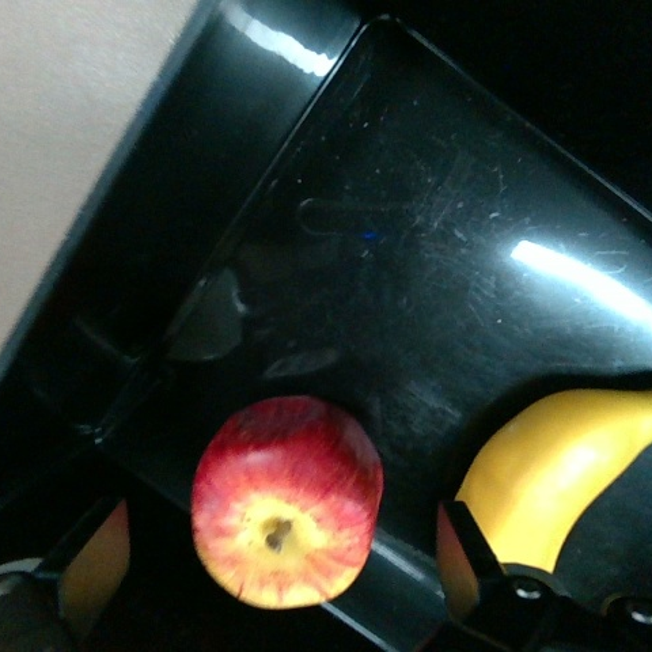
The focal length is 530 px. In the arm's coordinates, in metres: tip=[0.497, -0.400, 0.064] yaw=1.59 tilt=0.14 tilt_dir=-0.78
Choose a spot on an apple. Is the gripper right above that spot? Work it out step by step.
Apple: pixel (288, 482)
Going straight down, the gripper lands at: (284, 523)
Offset right in the image ≈ 0.002 m
Offset up in the image ≈ 0.014 m
Image right, in the arm's axes = (cos(yaw), sin(yaw)) = (cos(1.59), sin(1.59)) = (-0.019, 1.000)
Image up, in the arm's axes = (-sin(yaw), cos(yaw)) = (-1.000, -0.019)
Move = offset right × image right + offset up × image up = 0.002 × (-0.019, 1.000) + 0.014 × (-1.000, -0.019) = (-0.014, 0.002) m
New position = tip + move = (0.497, -0.400) + (-0.014, 0.002) = (0.483, -0.398) m
Distance to move = √((-0.014)² + 0.002²) = 0.014 m
Lined up (within 0.02 m)? 0.014 < 0.02, so yes
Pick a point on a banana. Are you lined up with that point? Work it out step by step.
Banana: pixel (542, 469)
Going straight down, the gripper lands at: (284, 523)
Offset right in the image ≈ 0.089 m
Offset up in the image ≈ 0.007 m
Image right, in the arm's axes = (cos(yaw), sin(yaw)) = (cos(1.59), sin(1.59)) = (-0.019, 1.000)
Image up, in the arm's axes = (-sin(yaw), cos(yaw)) = (-1.000, -0.019)
Move = offset right × image right + offset up × image up = 0.089 × (-0.019, 1.000) + 0.007 × (-1.000, -0.019) = (-0.009, 0.089) m
New position = tip + move = (0.497, -0.400) + (-0.009, 0.089) = (0.488, -0.311) m
Distance to move = √((-0.009)² + 0.089²) = 0.089 m
Lined up (within 0.02 m)? 0.089 ≥ 0.02, so no
